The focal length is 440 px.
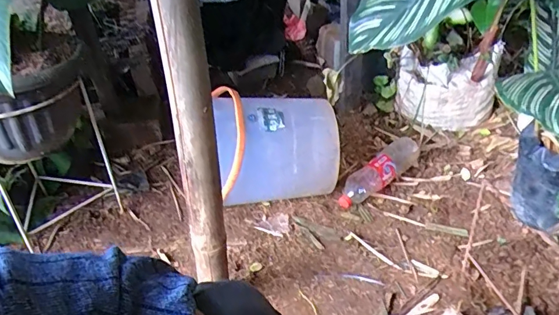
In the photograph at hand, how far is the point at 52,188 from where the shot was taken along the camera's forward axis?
1.268 meters

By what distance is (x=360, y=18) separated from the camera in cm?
65.7

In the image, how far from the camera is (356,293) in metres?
0.974

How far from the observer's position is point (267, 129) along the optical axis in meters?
1.080

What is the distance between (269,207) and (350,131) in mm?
444

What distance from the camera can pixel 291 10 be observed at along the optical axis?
215.1 centimetres

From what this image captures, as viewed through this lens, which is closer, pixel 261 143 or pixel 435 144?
pixel 261 143

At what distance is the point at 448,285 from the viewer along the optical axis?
974 mm

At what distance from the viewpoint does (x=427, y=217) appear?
1162 mm

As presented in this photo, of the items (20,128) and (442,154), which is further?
(442,154)

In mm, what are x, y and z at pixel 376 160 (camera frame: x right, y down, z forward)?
(276, 7, 1249)

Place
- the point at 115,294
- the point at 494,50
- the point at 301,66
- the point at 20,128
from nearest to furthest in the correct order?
1. the point at 115,294
2. the point at 20,128
3. the point at 494,50
4. the point at 301,66

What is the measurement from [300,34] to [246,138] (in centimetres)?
122.8

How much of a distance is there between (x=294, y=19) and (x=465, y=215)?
1335 mm

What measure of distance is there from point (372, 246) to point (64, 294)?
906 mm

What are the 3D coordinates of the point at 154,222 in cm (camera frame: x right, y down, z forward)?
(-34.6, 18.0, 122.4)

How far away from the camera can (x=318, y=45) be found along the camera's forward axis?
1.825m

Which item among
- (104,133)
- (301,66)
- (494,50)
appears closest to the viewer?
(494,50)

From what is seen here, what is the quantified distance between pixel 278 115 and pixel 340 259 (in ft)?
1.255

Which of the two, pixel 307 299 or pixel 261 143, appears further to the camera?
pixel 261 143

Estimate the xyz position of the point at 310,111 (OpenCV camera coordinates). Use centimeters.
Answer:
(7.7, -11.6, 110.9)

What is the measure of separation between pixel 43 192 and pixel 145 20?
1171 millimetres

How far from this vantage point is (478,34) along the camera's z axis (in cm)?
147.2
